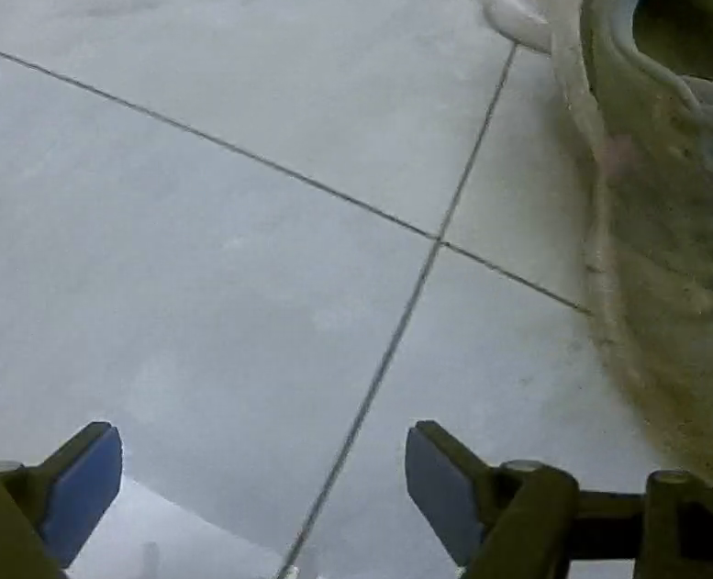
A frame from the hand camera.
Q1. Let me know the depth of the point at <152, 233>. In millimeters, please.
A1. 281

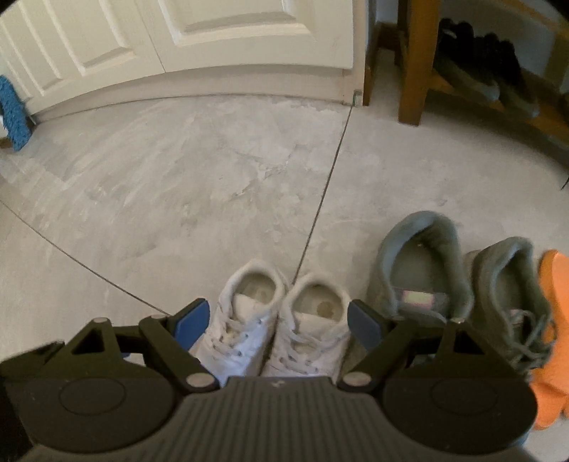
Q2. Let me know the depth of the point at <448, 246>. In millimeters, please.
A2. 202

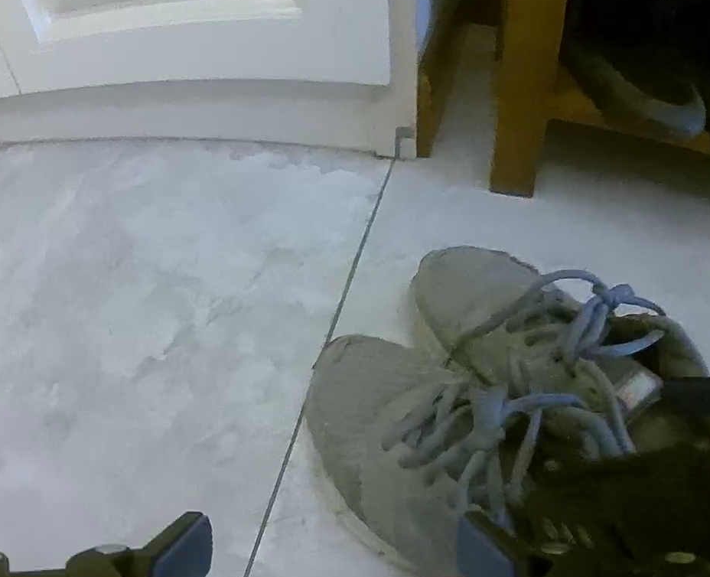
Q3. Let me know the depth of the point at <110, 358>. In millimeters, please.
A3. 362

